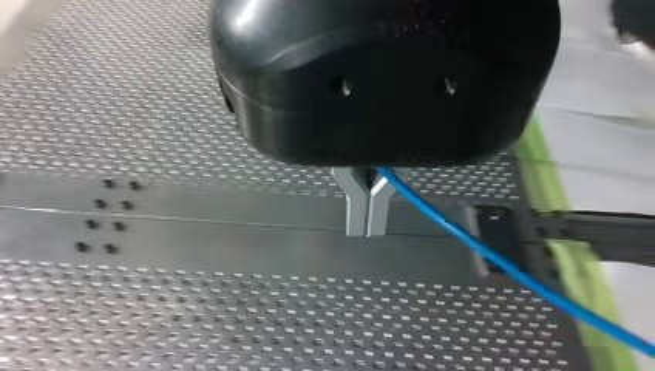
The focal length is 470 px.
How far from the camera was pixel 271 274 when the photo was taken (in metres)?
0.508

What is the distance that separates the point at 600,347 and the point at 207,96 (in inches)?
23.08

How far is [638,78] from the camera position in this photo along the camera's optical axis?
846 mm

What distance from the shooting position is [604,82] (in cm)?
82.2

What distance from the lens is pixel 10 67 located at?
2.244 feet

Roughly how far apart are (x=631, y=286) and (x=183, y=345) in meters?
0.502

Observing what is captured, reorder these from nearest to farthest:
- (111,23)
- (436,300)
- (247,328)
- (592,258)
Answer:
(247,328), (436,300), (592,258), (111,23)

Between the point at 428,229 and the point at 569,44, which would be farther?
the point at 569,44

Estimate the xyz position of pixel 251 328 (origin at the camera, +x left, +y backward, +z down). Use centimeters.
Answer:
(8.1, -46.8, 12.8)

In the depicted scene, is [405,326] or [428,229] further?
[428,229]

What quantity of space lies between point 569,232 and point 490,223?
0.103 m

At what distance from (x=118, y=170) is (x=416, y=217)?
371 mm

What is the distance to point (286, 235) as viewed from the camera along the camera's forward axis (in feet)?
1.778

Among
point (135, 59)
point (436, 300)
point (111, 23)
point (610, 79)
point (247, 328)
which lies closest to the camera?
point (247, 328)

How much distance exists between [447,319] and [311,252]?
163mm

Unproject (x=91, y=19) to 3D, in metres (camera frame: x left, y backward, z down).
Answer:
(0.399, -0.781, -0.300)

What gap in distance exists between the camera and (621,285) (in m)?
0.547

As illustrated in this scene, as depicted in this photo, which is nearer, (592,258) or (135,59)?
(592,258)

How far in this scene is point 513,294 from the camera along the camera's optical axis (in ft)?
1.717

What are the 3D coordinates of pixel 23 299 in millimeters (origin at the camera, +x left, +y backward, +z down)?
(304, -463, 97)

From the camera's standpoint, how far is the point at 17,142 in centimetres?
59.2

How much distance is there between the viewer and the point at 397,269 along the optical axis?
52.9 centimetres

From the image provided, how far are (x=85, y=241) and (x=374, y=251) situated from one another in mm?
317
